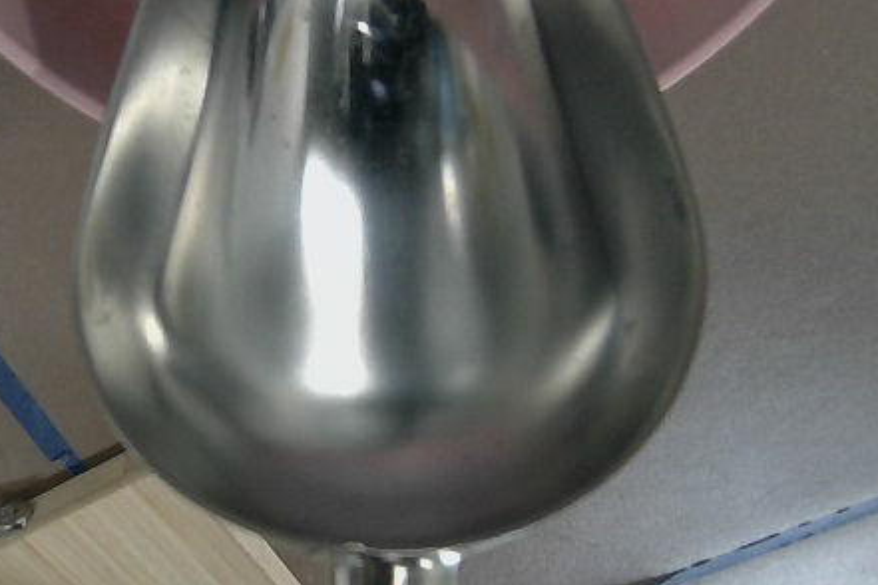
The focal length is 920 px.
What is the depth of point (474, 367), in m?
0.114
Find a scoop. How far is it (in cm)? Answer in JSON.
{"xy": [391, 245], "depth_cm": 11.5}
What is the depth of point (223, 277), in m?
0.116
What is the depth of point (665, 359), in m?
0.124
